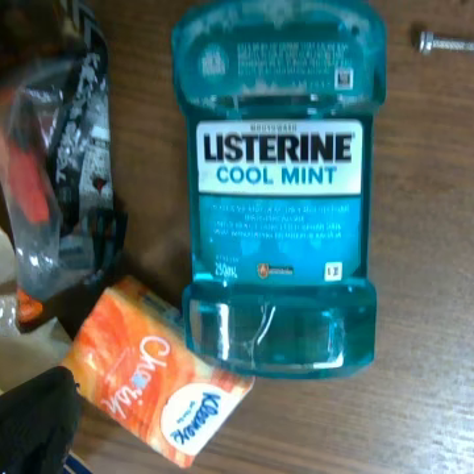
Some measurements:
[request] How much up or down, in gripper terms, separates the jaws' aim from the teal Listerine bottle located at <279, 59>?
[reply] Up 0.066 meters
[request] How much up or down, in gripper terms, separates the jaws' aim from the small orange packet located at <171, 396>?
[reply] Down 0.066 meters
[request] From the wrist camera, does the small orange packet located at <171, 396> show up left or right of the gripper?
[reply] Left
